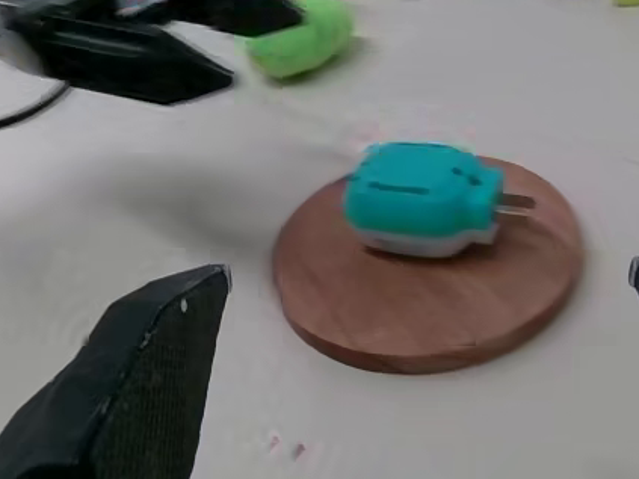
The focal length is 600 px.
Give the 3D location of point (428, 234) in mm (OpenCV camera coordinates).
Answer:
(46, -2, 247)

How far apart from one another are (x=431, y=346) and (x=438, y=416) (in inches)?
1.02

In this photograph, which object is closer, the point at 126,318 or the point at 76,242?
the point at 126,318

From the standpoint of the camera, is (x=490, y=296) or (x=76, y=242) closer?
(x=490, y=296)

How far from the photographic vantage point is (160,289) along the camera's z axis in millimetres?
86

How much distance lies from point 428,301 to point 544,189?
9.1 centimetres

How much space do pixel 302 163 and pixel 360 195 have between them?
113mm

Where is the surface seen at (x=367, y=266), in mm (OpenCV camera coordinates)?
(22, 12, 266)

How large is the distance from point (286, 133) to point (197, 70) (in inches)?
6.97

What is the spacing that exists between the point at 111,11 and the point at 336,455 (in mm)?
210

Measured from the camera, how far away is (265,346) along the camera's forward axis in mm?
259

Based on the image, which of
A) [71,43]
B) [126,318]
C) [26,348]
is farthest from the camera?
[26,348]

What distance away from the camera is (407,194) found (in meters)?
0.247

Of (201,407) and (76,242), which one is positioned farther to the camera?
(76,242)

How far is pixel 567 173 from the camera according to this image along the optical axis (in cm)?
30.3

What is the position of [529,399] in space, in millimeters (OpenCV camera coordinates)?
(76, 58, 208)

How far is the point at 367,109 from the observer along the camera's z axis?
40.5cm

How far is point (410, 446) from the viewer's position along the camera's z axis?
20.7cm

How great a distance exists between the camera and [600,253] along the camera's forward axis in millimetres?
254

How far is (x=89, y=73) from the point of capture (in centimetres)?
23.6

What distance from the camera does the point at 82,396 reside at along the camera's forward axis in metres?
0.065

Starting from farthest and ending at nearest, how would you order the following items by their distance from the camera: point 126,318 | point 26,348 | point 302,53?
point 302,53 > point 26,348 > point 126,318

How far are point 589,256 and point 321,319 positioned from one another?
12.3 cm
